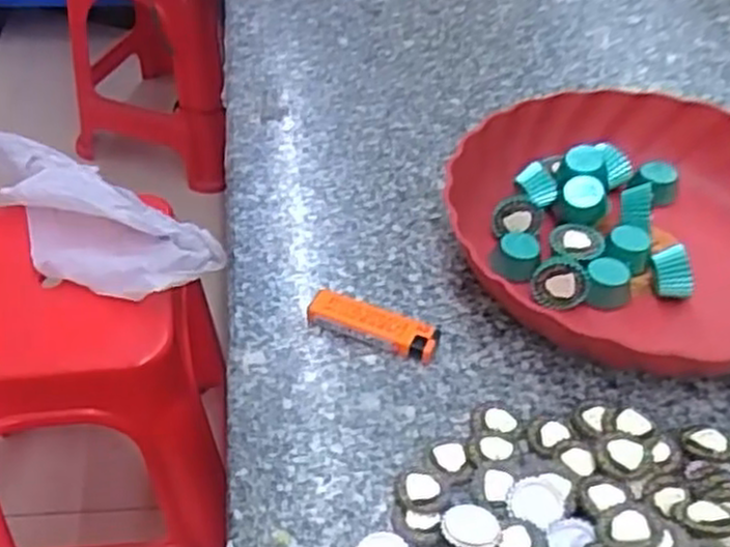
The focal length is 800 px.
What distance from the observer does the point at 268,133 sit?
2.110 ft

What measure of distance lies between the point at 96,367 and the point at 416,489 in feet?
1.589

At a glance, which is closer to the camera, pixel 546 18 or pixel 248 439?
pixel 248 439

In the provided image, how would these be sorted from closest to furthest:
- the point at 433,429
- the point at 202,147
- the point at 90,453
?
the point at 433,429 < the point at 90,453 < the point at 202,147

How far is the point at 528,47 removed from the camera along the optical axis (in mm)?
735

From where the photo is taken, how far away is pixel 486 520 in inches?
15.33

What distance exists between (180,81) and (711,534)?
55.70 inches

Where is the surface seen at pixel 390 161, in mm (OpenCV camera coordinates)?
(17, -85, 620)

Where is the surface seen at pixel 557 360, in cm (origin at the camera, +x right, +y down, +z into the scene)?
(11.1, 5.2, 48.9)

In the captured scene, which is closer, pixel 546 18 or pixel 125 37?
pixel 546 18

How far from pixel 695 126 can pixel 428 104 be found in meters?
0.197

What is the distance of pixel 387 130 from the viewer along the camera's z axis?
0.649 metres

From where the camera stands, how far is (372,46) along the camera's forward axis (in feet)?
2.418

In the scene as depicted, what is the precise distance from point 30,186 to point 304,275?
532 millimetres

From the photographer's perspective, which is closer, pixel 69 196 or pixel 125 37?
pixel 69 196

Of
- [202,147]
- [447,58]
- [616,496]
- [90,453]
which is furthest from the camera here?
[202,147]

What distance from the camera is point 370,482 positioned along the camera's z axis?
1.389ft

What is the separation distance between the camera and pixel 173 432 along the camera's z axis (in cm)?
87.3

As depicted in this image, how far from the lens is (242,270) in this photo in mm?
534

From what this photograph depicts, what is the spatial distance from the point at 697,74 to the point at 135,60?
5.232ft

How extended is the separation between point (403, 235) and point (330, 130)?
0.439 feet

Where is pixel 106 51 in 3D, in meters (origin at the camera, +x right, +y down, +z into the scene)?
(-0.686, -0.587, 2.065)

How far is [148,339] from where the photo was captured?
80.1 centimetres
